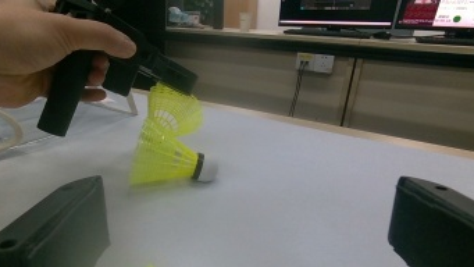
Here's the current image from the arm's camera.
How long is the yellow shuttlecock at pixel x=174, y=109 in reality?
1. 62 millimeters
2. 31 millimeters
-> 1
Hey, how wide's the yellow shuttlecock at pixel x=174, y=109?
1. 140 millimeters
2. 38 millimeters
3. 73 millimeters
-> 2
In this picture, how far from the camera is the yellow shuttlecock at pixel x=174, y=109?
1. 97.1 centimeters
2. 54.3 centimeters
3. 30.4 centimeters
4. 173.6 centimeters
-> 3
